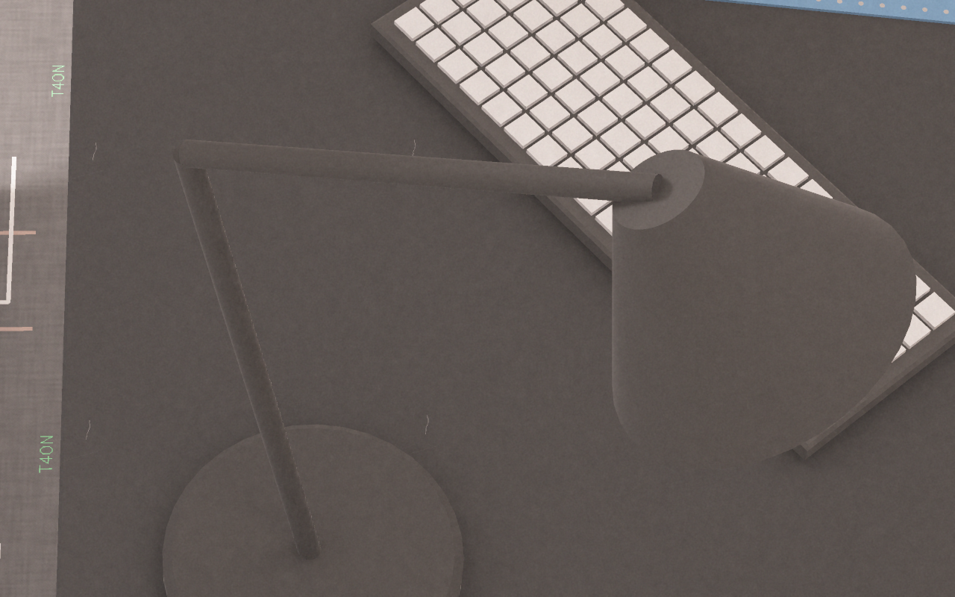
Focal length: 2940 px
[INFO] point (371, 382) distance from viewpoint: 1.56 m
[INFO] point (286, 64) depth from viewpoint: 1.67 m
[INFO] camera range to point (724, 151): 1.63 m
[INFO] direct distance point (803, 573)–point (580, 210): 0.24 m
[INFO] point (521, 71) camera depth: 1.66 m
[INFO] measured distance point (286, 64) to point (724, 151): 0.25 m
